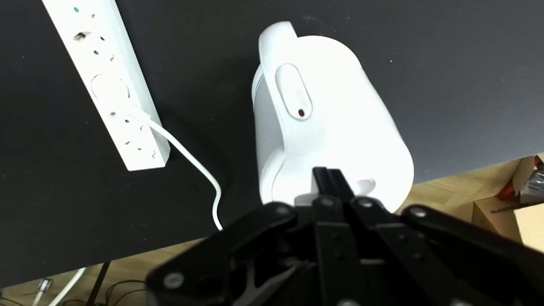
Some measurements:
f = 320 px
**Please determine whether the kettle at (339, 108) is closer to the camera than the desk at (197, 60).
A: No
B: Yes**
B

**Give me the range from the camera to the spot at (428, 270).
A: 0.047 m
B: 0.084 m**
B

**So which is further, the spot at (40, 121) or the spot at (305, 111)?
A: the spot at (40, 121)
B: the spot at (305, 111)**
A

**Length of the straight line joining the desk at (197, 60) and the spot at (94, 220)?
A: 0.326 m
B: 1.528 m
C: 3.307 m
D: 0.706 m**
A

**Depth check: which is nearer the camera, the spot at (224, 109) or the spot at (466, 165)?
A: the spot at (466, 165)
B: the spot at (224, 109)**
B

